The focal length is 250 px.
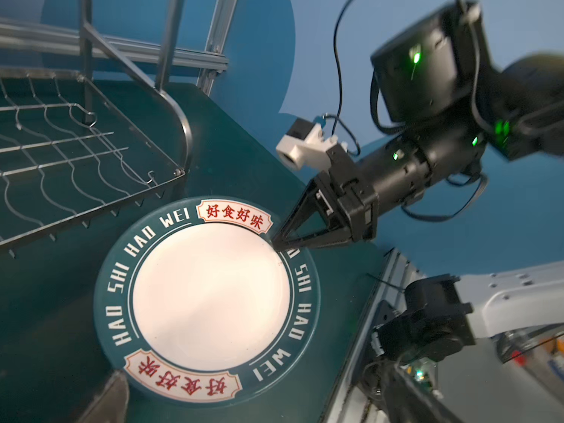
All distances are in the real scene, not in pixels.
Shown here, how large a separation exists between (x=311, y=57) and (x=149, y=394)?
694 millimetres

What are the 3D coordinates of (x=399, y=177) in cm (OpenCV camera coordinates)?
(9.9, -2.5, 23.3)

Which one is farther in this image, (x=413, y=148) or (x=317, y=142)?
(x=317, y=142)

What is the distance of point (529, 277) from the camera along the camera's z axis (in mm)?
340

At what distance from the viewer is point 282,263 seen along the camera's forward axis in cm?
27.2

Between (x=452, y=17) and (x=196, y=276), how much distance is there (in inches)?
10.87

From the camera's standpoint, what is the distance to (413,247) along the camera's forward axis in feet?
2.198

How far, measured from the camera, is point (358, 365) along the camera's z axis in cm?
38.0

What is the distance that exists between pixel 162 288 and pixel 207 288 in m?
0.043

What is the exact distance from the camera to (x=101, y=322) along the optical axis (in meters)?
0.183

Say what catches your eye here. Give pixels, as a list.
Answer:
- teal band (302,296)

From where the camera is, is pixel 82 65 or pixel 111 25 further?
pixel 111 25

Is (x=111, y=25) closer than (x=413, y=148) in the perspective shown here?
No

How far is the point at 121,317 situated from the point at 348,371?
0.321 metres

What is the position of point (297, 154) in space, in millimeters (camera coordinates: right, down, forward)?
(16, -58, 292)

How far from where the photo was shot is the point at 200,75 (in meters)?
0.744

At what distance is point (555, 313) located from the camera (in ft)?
1.009

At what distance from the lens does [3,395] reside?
17.5 cm
